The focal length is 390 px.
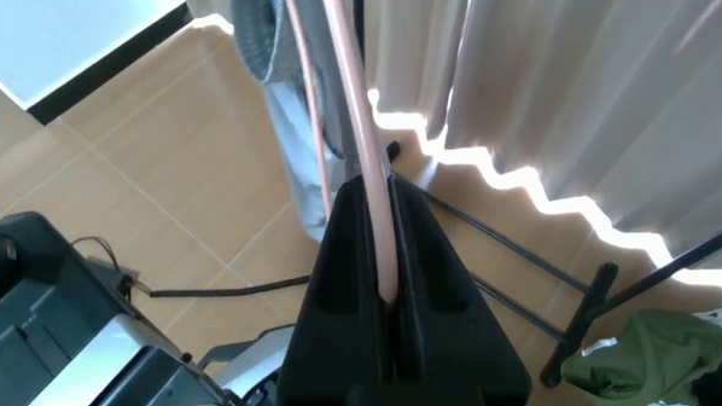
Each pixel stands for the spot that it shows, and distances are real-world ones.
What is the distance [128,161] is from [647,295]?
5.478ft

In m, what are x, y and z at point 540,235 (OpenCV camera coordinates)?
(0.509, 0.091, 1.129)

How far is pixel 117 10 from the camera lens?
1608 mm

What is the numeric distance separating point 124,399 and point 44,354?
93 mm

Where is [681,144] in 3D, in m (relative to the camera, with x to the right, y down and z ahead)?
(0.713, -0.130, 0.887)

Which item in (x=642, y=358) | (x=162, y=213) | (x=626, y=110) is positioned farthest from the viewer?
(x=162, y=213)

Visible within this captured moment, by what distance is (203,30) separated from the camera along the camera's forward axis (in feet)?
5.314

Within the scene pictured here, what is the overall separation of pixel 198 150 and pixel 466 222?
937mm

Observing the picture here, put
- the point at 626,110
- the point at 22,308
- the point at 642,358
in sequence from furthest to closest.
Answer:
the point at 626,110
the point at 642,358
the point at 22,308

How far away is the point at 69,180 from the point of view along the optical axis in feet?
4.510

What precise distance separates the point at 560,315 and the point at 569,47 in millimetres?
659

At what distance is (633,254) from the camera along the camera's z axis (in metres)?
1.085

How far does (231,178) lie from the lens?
4.282 ft

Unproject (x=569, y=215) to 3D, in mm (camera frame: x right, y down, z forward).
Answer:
(600, 37, 1146)

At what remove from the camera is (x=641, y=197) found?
3.467 ft

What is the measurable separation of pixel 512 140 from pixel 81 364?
112.9 centimetres

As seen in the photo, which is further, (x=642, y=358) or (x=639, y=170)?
(x=639, y=170)

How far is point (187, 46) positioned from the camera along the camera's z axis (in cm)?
159.1

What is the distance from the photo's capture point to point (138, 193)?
132.2cm

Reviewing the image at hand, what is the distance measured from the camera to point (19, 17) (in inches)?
54.37

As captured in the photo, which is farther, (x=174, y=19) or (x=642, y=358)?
(x=174, y=19)

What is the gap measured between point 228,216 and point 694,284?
52.08 inches
